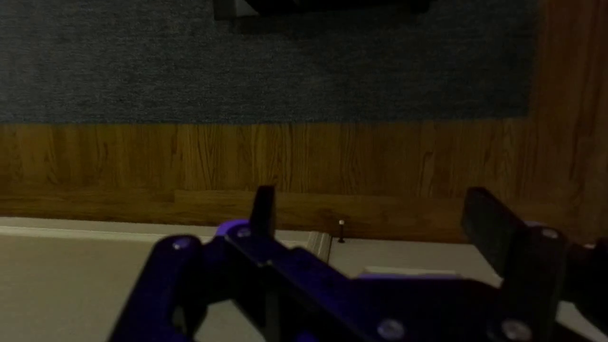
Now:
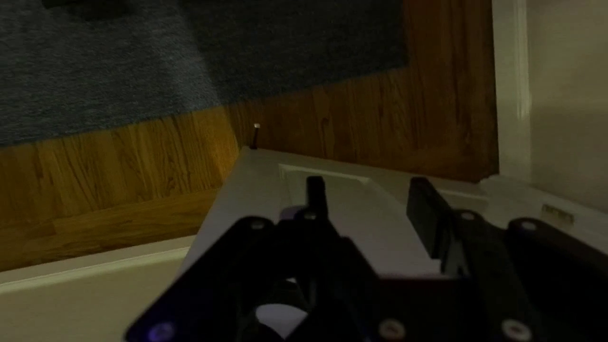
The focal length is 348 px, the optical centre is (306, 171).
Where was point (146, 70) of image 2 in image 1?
[278, 81]
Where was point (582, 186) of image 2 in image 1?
out of view
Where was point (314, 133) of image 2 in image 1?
[414, 164]
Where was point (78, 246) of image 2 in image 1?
[188, 216]
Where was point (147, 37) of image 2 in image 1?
[286, 53]
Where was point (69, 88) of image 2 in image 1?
[214, 85]
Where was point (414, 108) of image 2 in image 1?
[524, 160]
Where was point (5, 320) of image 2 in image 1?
[134, 264]
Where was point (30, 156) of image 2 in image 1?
[171, 134]
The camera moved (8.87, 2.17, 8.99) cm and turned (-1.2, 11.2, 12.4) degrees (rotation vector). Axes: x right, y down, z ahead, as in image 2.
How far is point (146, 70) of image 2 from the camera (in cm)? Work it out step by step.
Match in image 1: (278, 81)
Lens distortion: small
With the camera's turn undone = (278, 81) rotated by (1.2, -11.2, -12.4) degrees = (187, 85)
Disparity in x = 187 - 146 = 41 px
Pixels from centre = 187 - 306 = -119 px
Depth = (focal length · move right - pixels from centre · move ahead) / disparity = (348 · 8.87 - (-119) · 8.99) / 41 = (3086.76 - (-1069.81)) / 41 = 4156.57 / 41 = 101.4 cm
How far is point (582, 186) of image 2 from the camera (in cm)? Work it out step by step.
Match in image 1: out of view, so can't triangulate
Depth by eye ≈ 96.6 cm
